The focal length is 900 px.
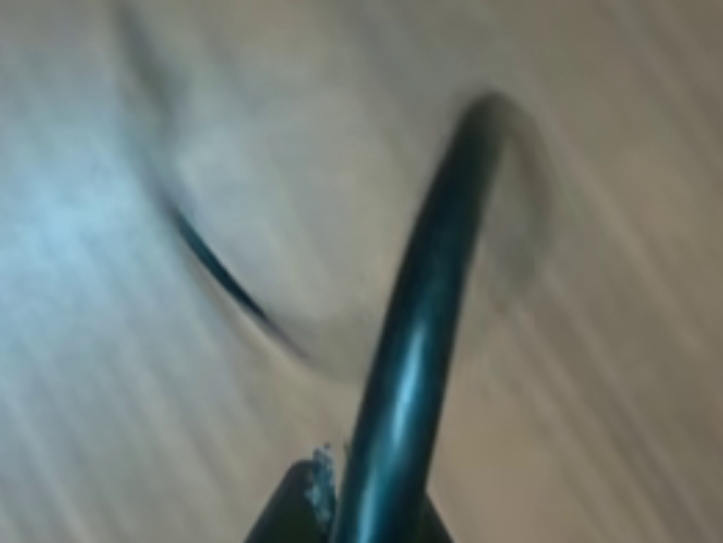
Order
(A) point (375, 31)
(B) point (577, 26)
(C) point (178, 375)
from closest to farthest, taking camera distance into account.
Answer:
1. (C) point (178, 375)
2. (A) point (375, 31)
3. (B) point (577, 26)

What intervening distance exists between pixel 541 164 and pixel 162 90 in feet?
0.59

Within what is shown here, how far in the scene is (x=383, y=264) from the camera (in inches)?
15.59

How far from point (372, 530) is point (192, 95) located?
13.26 inches

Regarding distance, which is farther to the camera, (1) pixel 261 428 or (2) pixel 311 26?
(2) pixel 311 26

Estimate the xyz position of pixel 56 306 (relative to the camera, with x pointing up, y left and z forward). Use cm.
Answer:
(-1.3, 12.1, 35.9)

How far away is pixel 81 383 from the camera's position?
1.165 feet

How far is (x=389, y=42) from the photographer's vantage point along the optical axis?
42.1cm

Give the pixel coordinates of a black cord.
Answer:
(425,292)

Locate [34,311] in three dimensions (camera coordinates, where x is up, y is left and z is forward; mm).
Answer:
(-15, 129, 356)

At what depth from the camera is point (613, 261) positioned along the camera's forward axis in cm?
42.4

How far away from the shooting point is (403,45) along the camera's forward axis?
0.42 meters

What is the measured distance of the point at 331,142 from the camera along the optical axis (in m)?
0.40

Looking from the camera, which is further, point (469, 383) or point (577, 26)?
point (577, 26)

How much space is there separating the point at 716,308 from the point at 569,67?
0.14m

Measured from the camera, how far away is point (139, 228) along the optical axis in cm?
37.3

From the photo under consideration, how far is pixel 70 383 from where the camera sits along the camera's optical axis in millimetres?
354

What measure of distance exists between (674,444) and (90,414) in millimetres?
254
